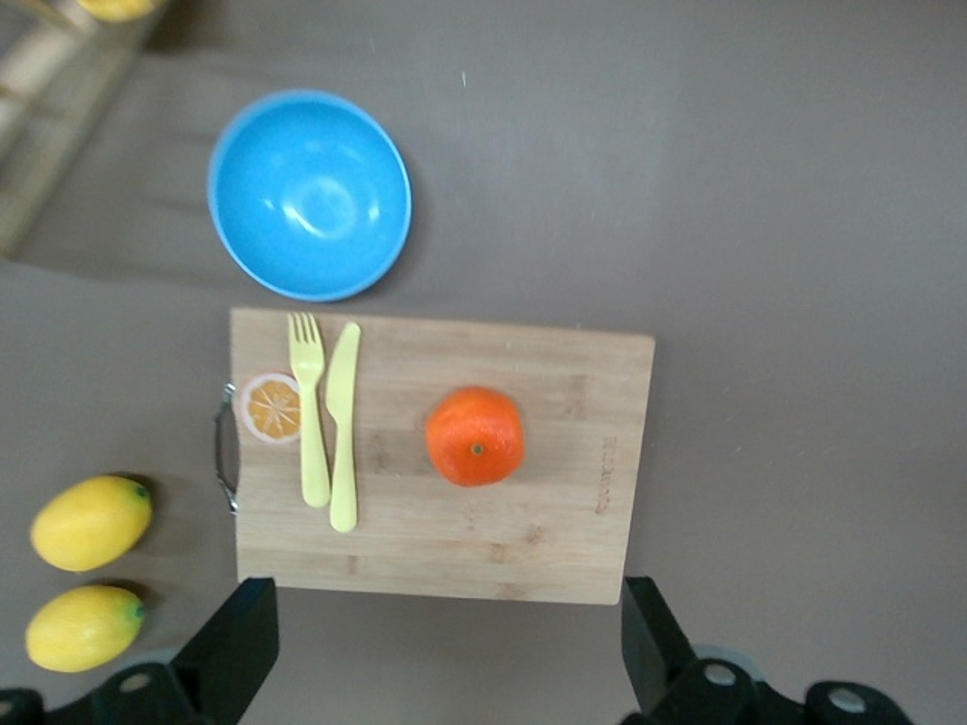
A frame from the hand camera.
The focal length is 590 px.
> Is the cutting board near <538, 535> to be moved right or left in the image to line up with the gripper, which stays still?
Left.
> Moving forward 0.8 meters, would the gripper's fingertips go farther than the cutting board near <538, 535>?
Yep.
> so is the orange near <475, 431> within 0.2 meters of the fingertips in a straight line or what?
Nope.
